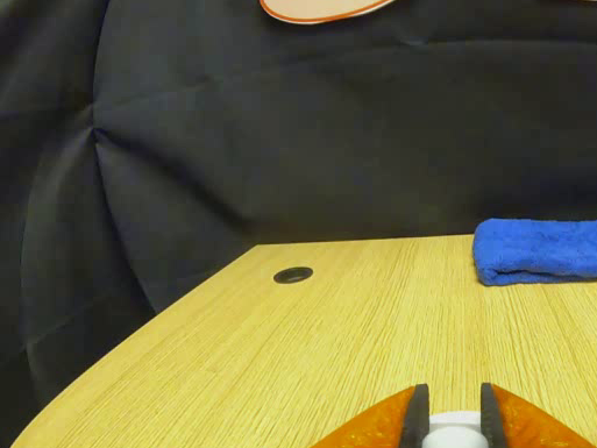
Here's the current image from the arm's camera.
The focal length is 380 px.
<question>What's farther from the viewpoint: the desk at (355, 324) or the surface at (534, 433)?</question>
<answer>the desk at (355, 324)</answer>
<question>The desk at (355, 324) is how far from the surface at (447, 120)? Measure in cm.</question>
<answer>33.4cm</answer>
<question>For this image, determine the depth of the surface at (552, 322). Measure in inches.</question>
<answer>10.6in</answer>
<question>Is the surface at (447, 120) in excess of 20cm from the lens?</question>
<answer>yes</answer>
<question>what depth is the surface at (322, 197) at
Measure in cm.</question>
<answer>60.2cm</answer>
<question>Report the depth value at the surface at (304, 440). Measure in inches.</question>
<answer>8.7in</answer>
